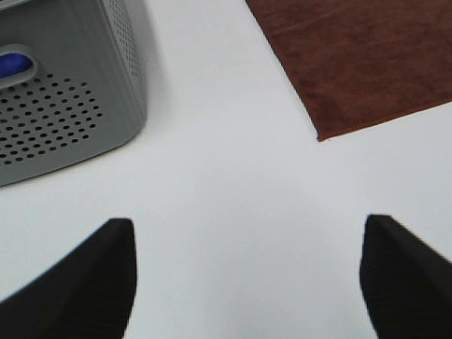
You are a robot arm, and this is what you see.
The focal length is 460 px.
How far ahead of your fingertips is the grey perforated plastic basket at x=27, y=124, counting only the way the gripper faces, in millimetres? No need to be exact. Just the number. -> 275
Is the target, the grey perforated plastic basket, left or right of where the fingers are? -> left
